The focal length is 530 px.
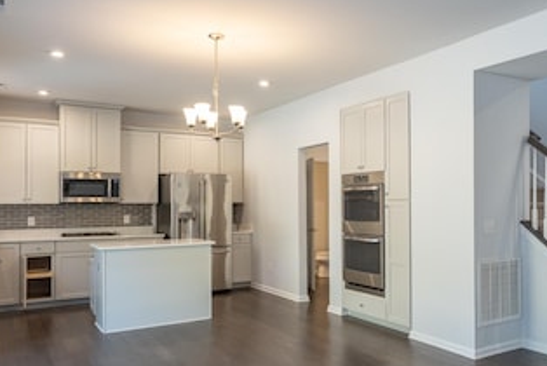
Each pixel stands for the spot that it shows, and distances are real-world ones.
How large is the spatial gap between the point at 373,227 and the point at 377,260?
35 cm

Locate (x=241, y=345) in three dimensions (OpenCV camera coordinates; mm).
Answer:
(-272, 1510, 4953)

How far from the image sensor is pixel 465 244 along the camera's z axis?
439 centimetres

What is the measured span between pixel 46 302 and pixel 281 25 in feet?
16.3

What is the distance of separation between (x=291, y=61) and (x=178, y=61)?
1.09 m

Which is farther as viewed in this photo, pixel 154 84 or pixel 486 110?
pixel 154 84

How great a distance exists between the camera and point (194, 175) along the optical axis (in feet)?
25.4

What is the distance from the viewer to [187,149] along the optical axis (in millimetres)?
8326

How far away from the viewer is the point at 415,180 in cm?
499

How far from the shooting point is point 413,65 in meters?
5.05

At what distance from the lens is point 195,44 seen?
4720 mm

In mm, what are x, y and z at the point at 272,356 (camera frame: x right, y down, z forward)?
(14, 1500, 4584)

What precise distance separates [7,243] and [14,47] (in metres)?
2.86

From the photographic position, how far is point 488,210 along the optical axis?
4401 millimetres

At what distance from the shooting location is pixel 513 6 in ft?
11.8

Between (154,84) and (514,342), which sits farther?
(154,84)

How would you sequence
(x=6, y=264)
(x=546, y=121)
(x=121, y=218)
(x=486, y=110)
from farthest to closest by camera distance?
(x=121, y=218) > (x=6, y=264) > (x=546, y=121) > (x=486, y=110)

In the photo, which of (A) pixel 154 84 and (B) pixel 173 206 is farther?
(B) pixel 173 206

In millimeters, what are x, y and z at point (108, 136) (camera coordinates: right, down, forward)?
(-2201, -623, 7719)

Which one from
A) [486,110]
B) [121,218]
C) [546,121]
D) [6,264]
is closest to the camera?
[486,110]

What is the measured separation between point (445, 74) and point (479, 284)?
1.90 meters

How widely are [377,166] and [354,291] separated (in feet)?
4.79

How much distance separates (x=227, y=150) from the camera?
28.0 feet
